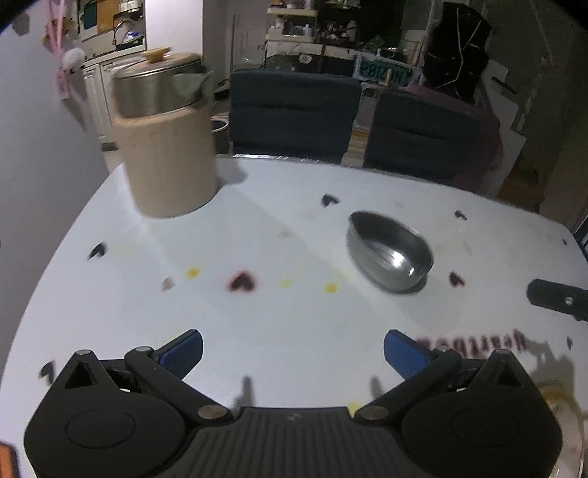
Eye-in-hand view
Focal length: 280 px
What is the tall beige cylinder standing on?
The tall beige cylinder is standing on the white table.
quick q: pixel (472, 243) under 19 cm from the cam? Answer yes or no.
No
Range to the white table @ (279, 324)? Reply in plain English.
About 27.3 cm from the camera.
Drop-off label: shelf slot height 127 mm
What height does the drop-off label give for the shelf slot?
127 mm
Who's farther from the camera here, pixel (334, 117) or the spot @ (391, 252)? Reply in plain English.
The farther one is pixel (334, 117).
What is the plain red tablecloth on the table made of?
There is no plain red tablecloth; the table surface is white with scattered coloured spots.
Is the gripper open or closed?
It is open.
